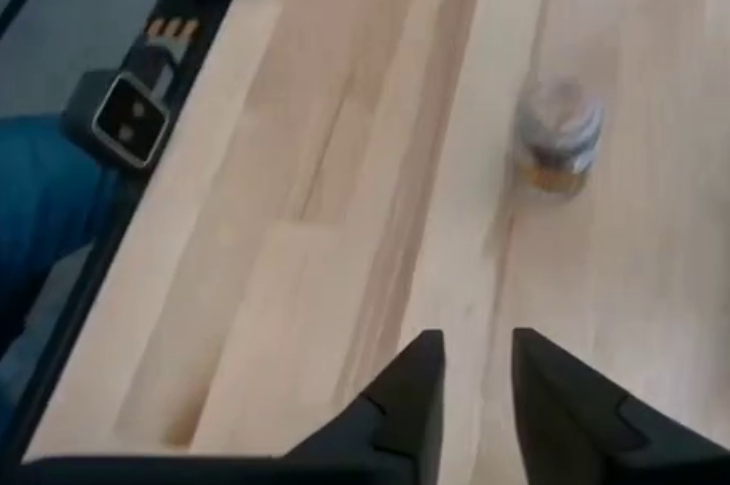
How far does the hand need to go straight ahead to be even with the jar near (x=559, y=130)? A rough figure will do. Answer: Looks like 0.15 m.
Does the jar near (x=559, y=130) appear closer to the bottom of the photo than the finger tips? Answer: No.
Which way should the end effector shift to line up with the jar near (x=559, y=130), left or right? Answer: The jar near (x=559, y=130)? right.
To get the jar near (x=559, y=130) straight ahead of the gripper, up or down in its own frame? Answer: You'd move up.
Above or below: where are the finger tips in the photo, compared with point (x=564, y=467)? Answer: In the photo, the finger tips are above point (x=564, y=467).
